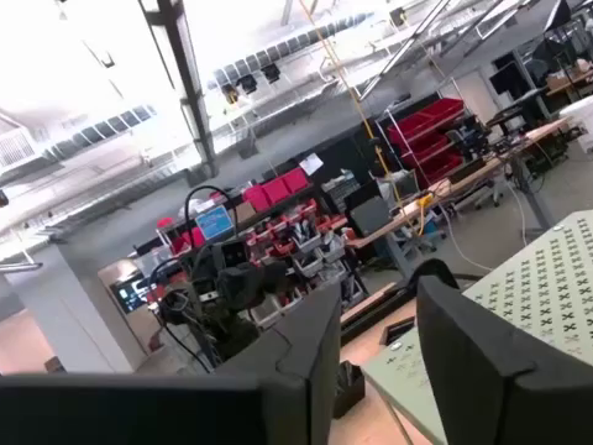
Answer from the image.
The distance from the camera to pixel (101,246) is 189.9 in.
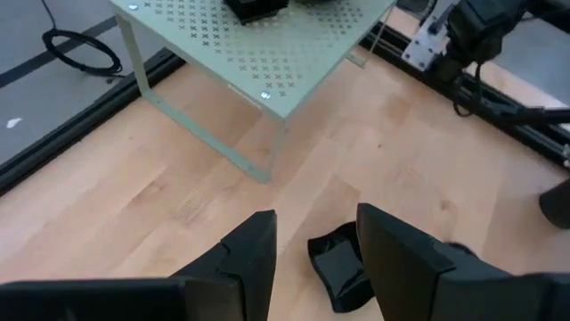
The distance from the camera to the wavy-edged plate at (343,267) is 13.8 in.
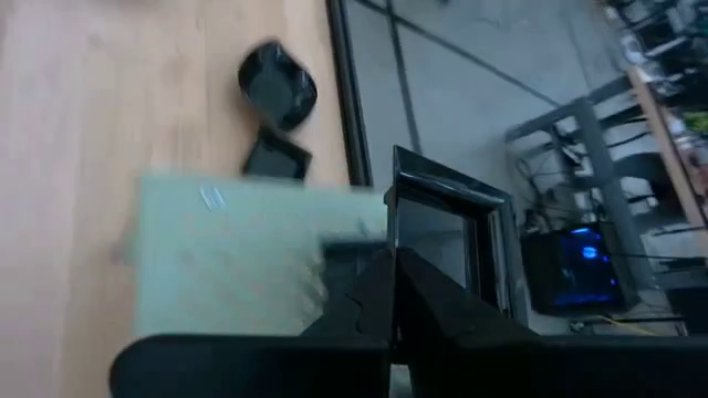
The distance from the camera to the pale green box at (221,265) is 6.2 in.
